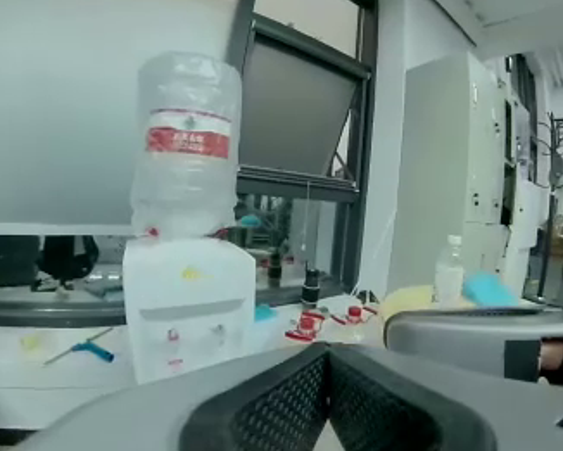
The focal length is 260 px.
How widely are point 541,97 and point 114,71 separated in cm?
798.8

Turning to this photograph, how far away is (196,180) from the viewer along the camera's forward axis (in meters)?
0.602

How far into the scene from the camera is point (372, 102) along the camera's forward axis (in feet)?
5.205

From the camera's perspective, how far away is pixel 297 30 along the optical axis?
1.290 meters

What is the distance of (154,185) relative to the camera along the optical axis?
581 millimetres

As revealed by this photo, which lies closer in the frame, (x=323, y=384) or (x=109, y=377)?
(x=323, y=384)

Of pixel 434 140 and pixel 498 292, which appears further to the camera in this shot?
pixel 434 140

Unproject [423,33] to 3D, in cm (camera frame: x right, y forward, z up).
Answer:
(98.6, 143.7, 140.4)

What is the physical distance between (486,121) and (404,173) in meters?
0.557

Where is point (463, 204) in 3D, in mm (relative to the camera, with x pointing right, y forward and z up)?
(861, 1052, 96)

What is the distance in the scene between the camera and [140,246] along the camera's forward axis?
60.3cm

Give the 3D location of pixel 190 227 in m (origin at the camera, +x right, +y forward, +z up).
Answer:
(-0.222, 0.636, -0.005)

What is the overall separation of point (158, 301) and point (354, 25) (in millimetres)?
2122

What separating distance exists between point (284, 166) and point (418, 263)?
0.935 m

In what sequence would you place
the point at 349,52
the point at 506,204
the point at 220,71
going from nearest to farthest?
the point at 220,71, the point at 506,204, the point at 349,52

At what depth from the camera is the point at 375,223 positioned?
1555 mm

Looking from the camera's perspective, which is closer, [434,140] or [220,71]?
[220,71]

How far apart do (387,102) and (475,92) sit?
565 mm

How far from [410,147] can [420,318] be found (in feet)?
4.836

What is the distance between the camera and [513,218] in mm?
1278

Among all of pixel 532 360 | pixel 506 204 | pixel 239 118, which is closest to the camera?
pixel 532 360

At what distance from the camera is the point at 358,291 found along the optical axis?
166.0 centimetres

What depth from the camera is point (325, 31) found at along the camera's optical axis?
4.901 ft
